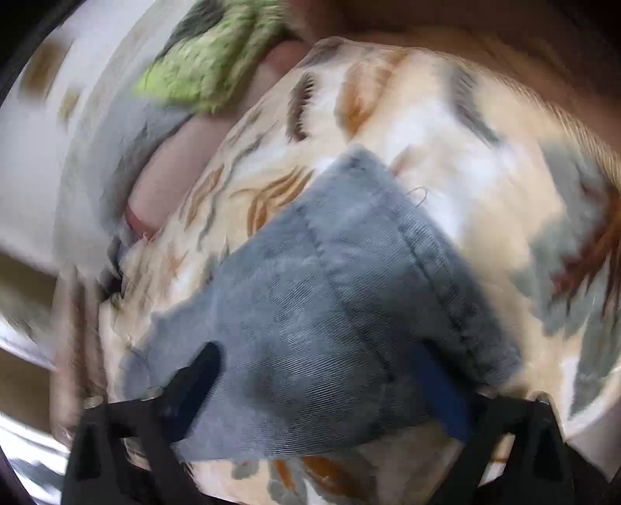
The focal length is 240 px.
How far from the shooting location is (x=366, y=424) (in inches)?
4.47

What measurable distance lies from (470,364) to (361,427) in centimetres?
7.0

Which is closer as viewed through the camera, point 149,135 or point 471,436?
point 471,436

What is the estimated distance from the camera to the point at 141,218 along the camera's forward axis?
0.66 m

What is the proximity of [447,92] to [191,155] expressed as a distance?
63.1cm

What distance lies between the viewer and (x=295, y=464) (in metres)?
0.14

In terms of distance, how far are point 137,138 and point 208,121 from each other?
0.23 meters

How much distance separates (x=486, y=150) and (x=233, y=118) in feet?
1.90

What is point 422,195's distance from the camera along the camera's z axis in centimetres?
14.4

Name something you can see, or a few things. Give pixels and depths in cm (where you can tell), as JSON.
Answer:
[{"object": "bedspread", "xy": [446, 155], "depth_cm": 14.3}, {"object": "pants", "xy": [330, 280]}, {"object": "green cloth", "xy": [209, 66]}]

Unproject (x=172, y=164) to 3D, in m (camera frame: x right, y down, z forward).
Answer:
(-0.410, -0.314, 0.552)

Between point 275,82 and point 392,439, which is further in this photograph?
point 275,82

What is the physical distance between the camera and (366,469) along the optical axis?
0.345 ft

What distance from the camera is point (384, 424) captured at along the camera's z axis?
0.11 m

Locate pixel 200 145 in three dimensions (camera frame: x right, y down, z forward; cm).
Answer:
(-30.9, -34.6, 52.5)

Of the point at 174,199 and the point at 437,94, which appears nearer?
the point at 437,94

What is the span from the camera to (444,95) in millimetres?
151

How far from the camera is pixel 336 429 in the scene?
122 mm
